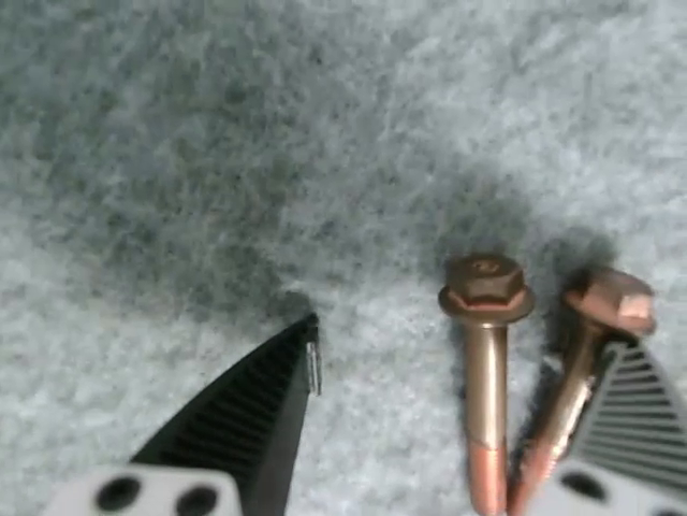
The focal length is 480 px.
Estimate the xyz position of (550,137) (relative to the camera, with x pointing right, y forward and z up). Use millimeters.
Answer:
(46, 109, 27)

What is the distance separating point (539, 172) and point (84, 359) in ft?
0.38

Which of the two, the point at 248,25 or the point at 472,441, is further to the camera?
the point at 472,441

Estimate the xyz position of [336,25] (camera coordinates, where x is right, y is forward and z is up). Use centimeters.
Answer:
(-0.2, 9.9, 4.7)

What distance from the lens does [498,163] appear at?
110 millimetres

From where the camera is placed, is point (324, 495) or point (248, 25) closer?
point (248, 25)

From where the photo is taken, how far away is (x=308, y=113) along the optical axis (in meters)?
0.10

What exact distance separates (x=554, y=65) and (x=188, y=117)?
79 mm

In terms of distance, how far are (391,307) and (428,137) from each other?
4.1 cm

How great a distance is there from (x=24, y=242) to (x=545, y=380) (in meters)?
0.13

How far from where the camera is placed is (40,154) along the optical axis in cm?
10.2

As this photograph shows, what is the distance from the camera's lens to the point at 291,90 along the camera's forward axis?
102 mm

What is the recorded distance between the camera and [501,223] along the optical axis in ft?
0.37

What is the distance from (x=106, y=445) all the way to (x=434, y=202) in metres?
0.10

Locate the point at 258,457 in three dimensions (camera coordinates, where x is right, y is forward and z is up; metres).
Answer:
(-0.015, 0.085, -0.035)

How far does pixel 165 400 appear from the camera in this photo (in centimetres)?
12.0

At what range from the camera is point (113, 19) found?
0.10 metres

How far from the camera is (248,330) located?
11.6 cm

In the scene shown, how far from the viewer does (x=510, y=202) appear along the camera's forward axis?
0.11 metres

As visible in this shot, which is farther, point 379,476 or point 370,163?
point 379,476

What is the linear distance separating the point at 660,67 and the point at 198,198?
0.11 m
